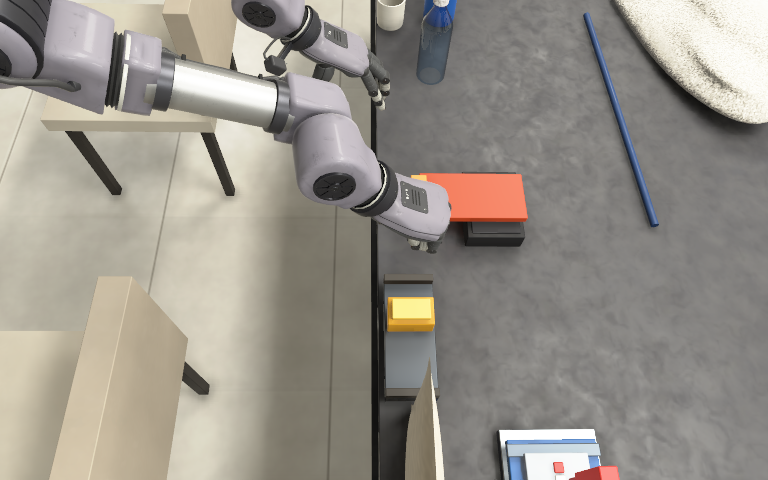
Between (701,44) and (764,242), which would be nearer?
(764,242)

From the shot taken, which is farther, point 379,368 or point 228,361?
point 228,361

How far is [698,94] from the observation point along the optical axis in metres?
1.246

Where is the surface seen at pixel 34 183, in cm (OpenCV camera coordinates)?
(-124.7, -20.2, 200.2)

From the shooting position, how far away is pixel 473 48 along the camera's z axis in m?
1.344

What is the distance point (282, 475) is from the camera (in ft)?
5.201

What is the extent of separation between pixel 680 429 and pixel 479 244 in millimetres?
465

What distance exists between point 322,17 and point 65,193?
1.259m

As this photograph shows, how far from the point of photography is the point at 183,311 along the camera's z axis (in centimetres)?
180.0

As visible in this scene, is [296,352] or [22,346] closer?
[22,346]

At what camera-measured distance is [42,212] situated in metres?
1.949

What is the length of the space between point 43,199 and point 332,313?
1.110 metres

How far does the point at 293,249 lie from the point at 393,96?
81.0 centimetres

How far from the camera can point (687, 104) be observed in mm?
1284

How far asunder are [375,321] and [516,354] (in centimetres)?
26.5

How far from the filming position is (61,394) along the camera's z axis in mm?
1242

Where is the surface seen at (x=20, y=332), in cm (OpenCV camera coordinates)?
(-84.4, 21.5, 130.3)

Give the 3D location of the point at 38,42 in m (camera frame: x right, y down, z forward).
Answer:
(-0.271, -0.155, 0.440)

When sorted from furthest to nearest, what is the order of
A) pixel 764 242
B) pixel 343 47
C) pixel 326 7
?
pixel 326 7 → pixel 764 242 → pixel 343 47

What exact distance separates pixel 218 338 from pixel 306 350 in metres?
0.280

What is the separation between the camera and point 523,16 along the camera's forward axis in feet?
4.594

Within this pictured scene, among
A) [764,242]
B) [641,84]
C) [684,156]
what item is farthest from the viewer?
[641,84]

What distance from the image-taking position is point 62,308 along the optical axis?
1791 millimetres
